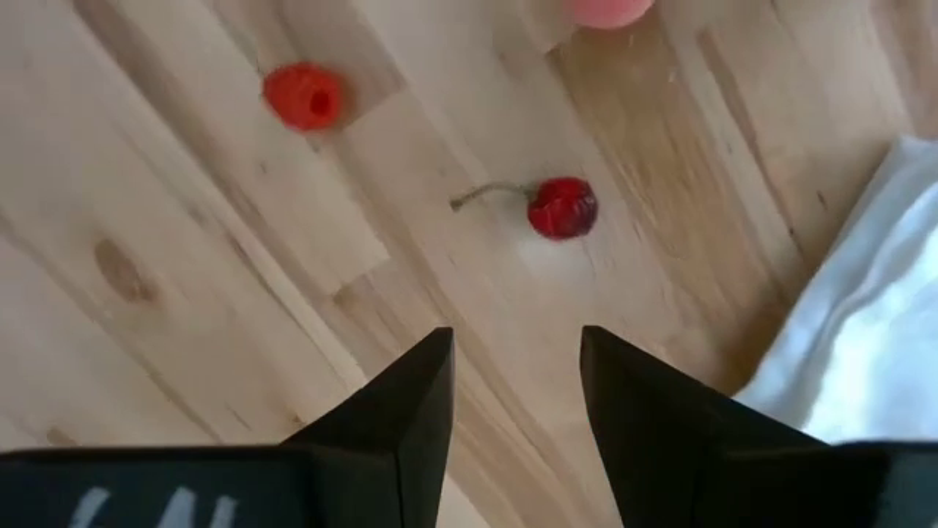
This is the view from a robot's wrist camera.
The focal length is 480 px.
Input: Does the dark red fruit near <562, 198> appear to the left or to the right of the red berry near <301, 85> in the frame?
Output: right
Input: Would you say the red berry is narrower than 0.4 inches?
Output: no
